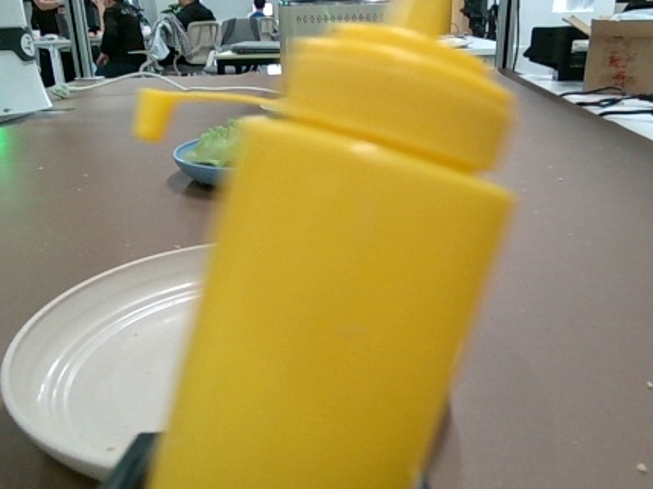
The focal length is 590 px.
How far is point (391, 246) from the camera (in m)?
0.09
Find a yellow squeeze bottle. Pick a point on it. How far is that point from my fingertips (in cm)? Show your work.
Where the fingertips would meet: pixel (278, 462), depth ~ 16.4 cm
Yellow squeeze bottle: pixel (359, 226), depth ~ 9.1 cm
Forward = object depth - fingertip depth = 9.1 - 16.4 = -7.3 cm
Right of the fingertips ~ 1.7 cm
Down from the fingertips ~ -6.3 cm
Total distance = sqrt(forward**2 + right**2 + down**2) = sqrt((-7.3)**2 + 1.7**2 + (-6.3)**2) = 9.8 cm
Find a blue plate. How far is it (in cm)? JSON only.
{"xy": [207, 175], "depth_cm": 55.5}
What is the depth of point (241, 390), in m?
0.10
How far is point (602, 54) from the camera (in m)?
1.18
